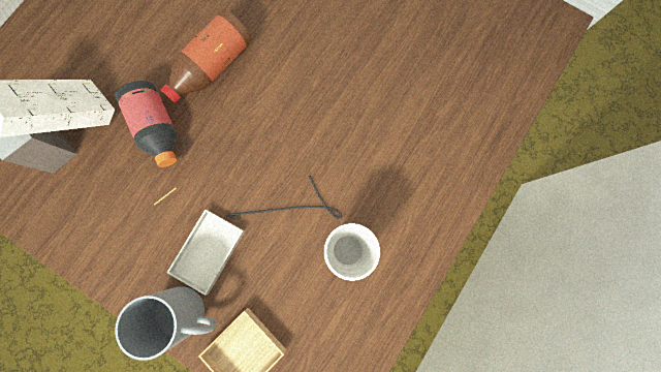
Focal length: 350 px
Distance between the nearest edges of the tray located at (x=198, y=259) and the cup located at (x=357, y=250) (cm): 14.7
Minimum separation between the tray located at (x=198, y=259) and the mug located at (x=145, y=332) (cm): 0.7
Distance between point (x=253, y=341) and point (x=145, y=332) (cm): 16.1
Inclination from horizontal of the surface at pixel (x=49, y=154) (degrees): 90
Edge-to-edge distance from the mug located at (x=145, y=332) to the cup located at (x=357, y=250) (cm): 19.2
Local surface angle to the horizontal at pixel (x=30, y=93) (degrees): 53
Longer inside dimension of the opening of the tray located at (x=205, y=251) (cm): 11.1
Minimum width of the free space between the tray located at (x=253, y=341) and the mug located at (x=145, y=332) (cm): 1.6
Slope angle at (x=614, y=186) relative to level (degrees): 90
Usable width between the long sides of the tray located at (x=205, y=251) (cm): 6.8
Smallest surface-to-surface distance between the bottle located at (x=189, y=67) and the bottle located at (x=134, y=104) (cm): 0.8
